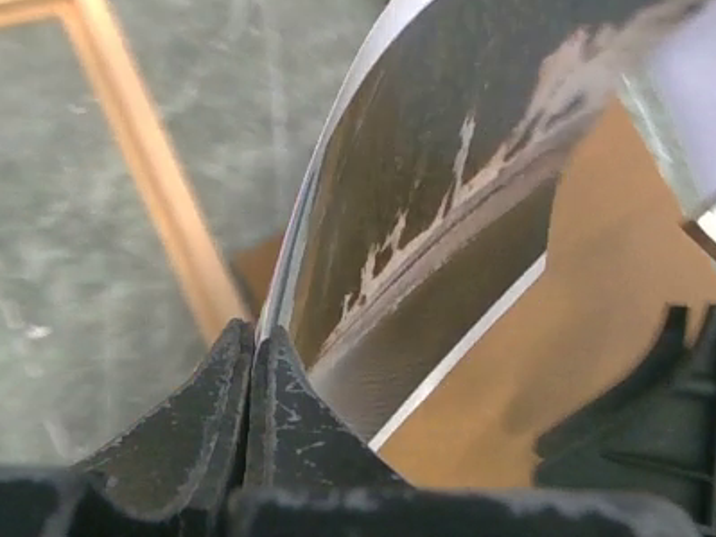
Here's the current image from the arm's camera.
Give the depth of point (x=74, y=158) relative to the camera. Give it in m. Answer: about 0.40 m
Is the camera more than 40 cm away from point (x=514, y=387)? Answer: yes
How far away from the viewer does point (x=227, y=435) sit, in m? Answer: about 0.09 m
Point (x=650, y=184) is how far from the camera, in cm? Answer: about 68 cm
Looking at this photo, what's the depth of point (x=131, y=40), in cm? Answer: about 43 cm
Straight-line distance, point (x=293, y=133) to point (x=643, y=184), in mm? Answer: about 339 mm
